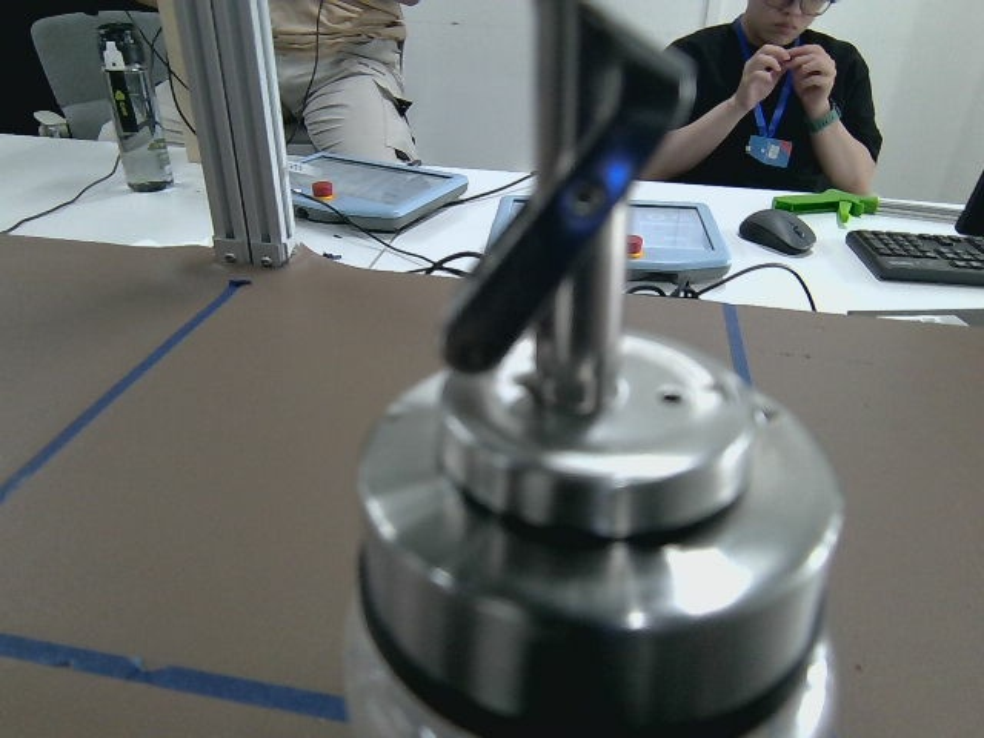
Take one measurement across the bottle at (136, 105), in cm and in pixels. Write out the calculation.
Real span ≈ 6.1 cm
Endpoints: (113, 111), (155, 102)
Span in pixels = √((155 − 113)² + (111 − 102)²) = 43 px
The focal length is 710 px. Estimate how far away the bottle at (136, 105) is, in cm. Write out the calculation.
Distance = focal length × real span ÷ span in pixels = 710 × 6.1 ÷ 43 = 100.7 cm
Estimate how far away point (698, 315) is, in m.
0.57
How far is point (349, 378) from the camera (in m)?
0.47
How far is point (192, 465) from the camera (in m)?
0.39
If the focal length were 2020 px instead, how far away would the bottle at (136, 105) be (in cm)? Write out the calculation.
Distance = focal length × real span ÷ span in pixels = 2020 × 6.1 ÷ 43 = 286.6 cm
